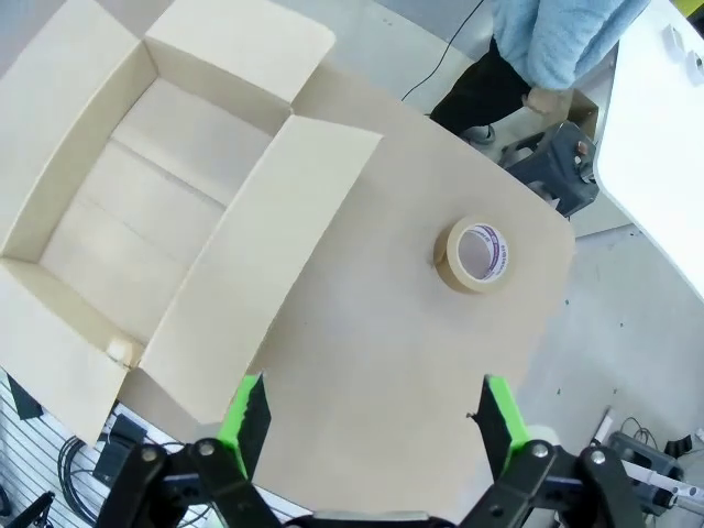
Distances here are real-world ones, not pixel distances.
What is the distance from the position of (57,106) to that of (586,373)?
82.44 inches

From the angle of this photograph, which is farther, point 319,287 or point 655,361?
point 655,361

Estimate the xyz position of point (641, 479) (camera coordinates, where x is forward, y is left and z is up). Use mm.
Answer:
(1211, -1273, -898)

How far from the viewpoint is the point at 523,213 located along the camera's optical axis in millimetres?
592

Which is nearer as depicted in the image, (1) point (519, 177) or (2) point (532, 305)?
(2) point (532, 305)

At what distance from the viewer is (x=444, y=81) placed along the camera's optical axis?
1563 millimetres

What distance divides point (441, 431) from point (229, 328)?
13.77 inches

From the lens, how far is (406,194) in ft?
1.832

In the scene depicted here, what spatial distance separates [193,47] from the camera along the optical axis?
1.349ft

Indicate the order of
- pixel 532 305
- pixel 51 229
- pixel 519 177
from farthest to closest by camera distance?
pixel 519 177
pixel 532 305
pixel 51 229

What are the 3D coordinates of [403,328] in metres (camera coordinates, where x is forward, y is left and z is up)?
(0.541, -0.071, -0.074)

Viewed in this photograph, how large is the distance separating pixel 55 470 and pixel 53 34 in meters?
0.752

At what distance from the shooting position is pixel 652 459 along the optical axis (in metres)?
1.371

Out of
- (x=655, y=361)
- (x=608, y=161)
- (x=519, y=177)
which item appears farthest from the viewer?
(x=655, y=361)

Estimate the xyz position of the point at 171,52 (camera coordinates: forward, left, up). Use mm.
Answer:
(420, 240, 294)

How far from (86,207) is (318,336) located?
1.266 ft

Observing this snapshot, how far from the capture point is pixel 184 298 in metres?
0.396

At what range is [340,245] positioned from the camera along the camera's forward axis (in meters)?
0.535

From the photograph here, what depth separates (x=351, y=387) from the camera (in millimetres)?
520

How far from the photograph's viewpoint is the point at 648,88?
742 millimetres

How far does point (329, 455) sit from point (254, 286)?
27.9 cm

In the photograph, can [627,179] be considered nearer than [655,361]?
Yes

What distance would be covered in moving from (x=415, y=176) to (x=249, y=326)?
1.102 ft
